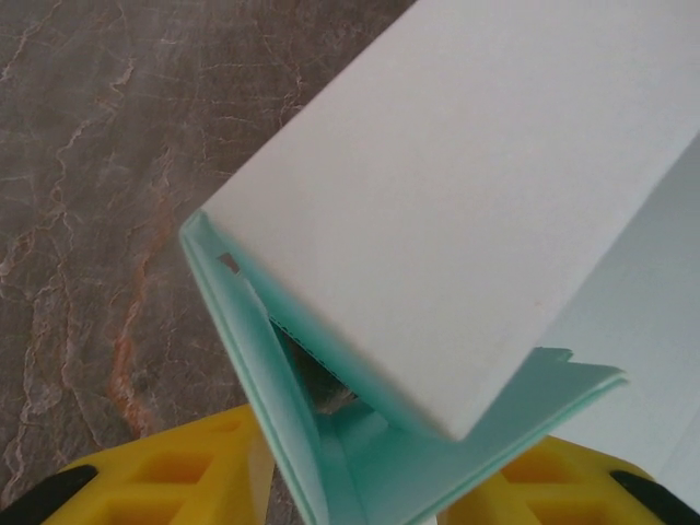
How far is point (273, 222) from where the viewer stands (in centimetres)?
6.2

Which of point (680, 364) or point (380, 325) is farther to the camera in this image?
point (680, 364)

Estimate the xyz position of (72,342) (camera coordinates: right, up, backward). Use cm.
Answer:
(-9.2, -2.7, -14.4)

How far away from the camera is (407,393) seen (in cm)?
6.0

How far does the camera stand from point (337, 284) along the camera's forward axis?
0.205 feet

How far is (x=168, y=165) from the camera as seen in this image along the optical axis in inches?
6.43

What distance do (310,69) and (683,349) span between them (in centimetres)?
19.0

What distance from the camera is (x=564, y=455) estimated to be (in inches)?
2.66

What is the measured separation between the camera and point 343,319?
0.203 ft

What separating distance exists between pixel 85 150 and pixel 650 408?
235mm

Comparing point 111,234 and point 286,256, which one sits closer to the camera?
point 286,256

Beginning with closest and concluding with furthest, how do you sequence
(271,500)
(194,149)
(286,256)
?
(286,256) < (271,500) < (194,149)

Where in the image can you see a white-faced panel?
(459, 209)

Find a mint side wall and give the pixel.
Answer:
[245, 350]

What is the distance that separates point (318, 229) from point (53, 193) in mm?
140

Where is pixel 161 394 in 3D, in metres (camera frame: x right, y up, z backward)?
(-0.061, -0.044, -0.143)

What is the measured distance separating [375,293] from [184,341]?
4.21 inches

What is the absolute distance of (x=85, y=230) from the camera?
0.154 metres

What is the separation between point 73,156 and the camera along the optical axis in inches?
6.29
